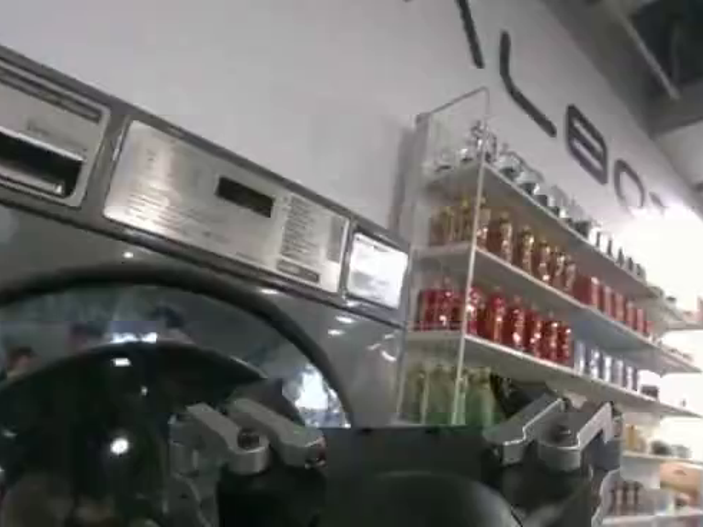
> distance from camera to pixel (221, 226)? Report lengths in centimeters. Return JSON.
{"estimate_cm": 53.7}
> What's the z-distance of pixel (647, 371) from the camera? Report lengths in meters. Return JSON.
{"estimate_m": 3.066}
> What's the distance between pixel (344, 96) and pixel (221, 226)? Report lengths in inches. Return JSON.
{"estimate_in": 57.3}
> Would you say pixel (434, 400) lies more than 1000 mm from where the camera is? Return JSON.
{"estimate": true}
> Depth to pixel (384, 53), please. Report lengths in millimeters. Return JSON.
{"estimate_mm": 2031}
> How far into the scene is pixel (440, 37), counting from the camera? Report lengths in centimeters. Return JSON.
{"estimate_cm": 229.8}
